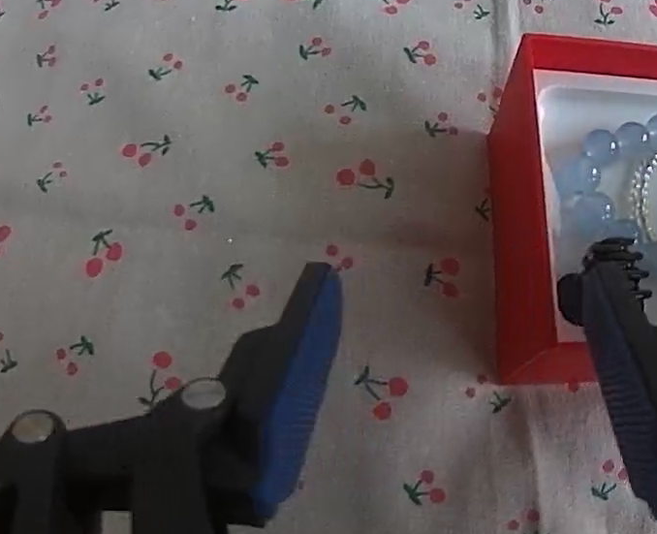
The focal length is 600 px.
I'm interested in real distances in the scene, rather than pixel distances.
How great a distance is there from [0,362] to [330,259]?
0.117m

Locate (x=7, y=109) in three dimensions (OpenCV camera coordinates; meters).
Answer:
(-0.134, -0.054, 0.213)

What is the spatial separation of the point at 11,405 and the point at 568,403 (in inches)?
6.85

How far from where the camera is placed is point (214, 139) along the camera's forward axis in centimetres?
20.1

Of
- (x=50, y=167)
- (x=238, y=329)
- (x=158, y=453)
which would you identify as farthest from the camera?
(x=50, y=167)

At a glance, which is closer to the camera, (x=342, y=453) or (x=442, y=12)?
(x=342, y=453)

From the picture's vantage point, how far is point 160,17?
0.720 ft

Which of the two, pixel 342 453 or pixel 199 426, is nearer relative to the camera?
pixel 199 426

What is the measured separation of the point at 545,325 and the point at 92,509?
102 mm

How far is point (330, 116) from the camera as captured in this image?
0.202 meters

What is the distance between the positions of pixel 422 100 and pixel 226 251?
8.7 centimetres

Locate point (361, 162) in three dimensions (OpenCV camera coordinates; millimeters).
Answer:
(11, -34, 194)

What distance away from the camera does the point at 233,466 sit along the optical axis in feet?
0.253

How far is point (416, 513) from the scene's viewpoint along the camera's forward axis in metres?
0.157

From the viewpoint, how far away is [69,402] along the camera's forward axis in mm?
171

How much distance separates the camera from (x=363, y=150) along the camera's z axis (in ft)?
0.644

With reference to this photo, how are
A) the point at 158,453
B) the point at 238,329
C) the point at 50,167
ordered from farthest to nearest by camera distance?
1. the point at 50,167
2. the point at 238,329
3. the point at 158,453

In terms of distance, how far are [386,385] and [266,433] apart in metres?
0.095

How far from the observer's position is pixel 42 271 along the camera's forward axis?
0.186 m

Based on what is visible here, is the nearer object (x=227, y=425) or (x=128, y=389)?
(x=227, y=425)

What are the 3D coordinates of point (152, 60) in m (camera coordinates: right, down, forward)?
(-0.071, -0.075, 0.214)

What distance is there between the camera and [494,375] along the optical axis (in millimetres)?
173

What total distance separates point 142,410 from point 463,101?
0.491 ft
